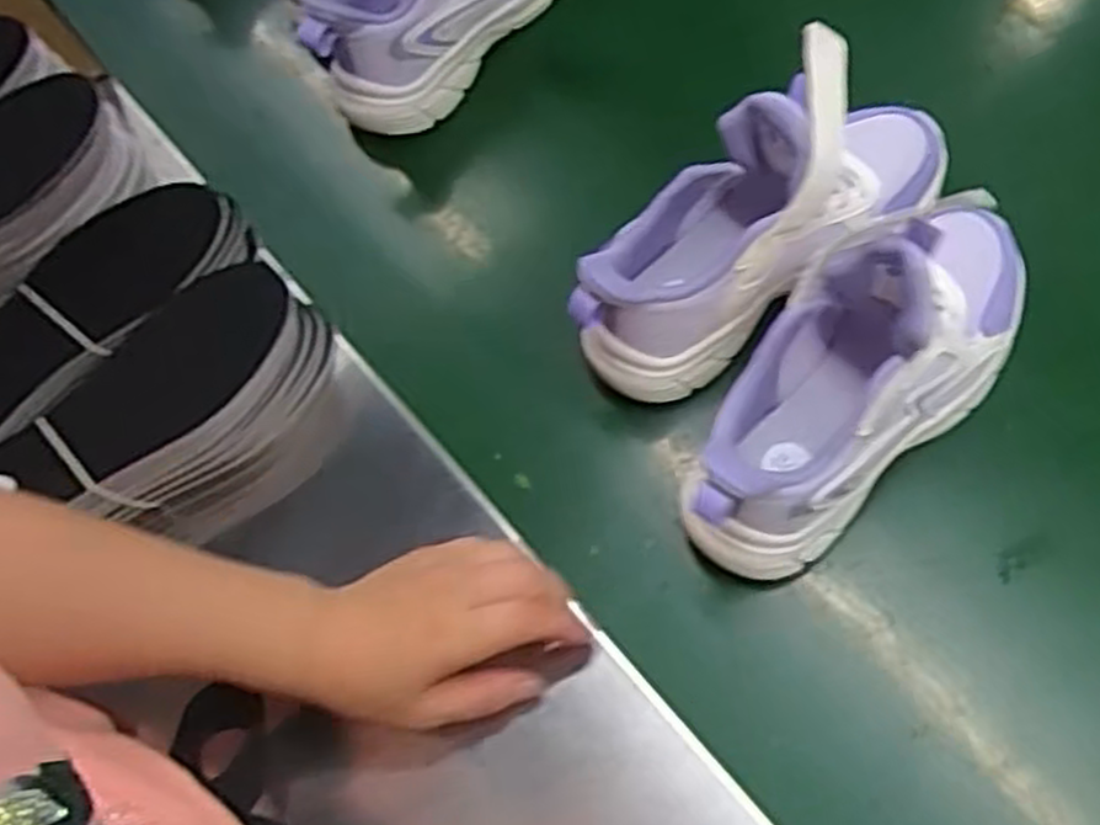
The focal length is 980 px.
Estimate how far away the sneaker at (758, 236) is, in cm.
52.2
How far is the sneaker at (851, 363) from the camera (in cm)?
48.5
